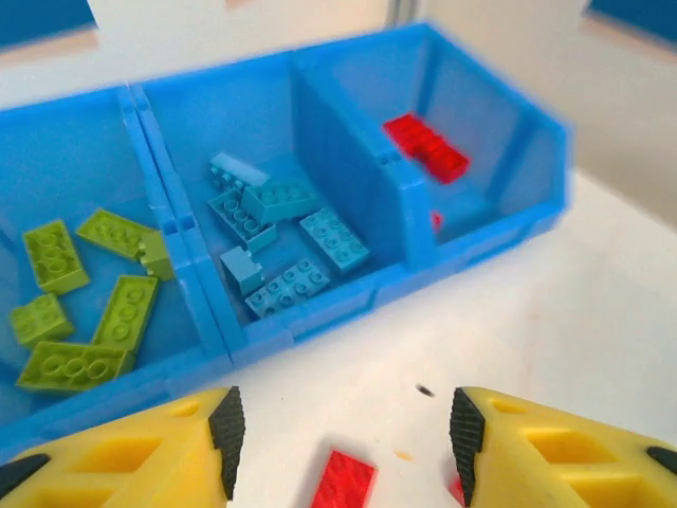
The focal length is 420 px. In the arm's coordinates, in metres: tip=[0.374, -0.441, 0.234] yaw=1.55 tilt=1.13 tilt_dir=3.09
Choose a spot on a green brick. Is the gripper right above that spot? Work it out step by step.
Green brick: at (111, 232)
Going straight down, the gripper lands: below the image
Gap right in the image ≈ -0.194 m
Gap up in the image ≈ 0.214 m
Image right, in the arm's axes = (cos(yaw), sin(yaw)) = (cos(1.55), sin(1.55)) = (0.021, 1.000)
Image up, in the arm's axes = (-sin(yaw), cos(yaw)) = (-1.000, 0.021)
Move = gap right × image right + gap up × image up = -0.194 × (0.021, 1.000) + 0.214 × (-1.000, 0.021) = (-0.218, -0.190) m
Target = tip + move = (0.374, -0.441) + (-0.218, -0.190) = (0.156, -0.631) m
Length of the move = √((-0.218)² + (-0.190)²) = 0.289 m
Lined up (within 0.02 m)? 0.289 ≥ 0.02, so no
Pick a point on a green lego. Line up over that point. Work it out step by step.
Green lego: at (59, 272)
Going straight down, the gripper lands: below the image
Gap right in the image ≈ -0.215 m
Gap up in the image ≈ 0.163 m
Image right, in the arm's axes = (cos(yaw), sin(yaw)) = (cos(1.55), sin(1.55)) = (0.021, 1.000)
Image up, in the arm's axes = (-sin(yaw), cos(yaw)) = (-1.000, 0.021)
Move = gap right × image right + gap up × image up = -0.215 × (0.021, 1.000) + 0.163 × (-1.000, 0.021) = (-0.168, -0.212) m
Target = tip + move = (0.374, -0.441) + (-0.168, -0.212) = (0.206, -0.653) m
Length of the move = √((-0.168)² + (-0.212)²) = 0.270 m
Already lined up (within 0.02 m)? 0.270 ≥ 0.02, so no
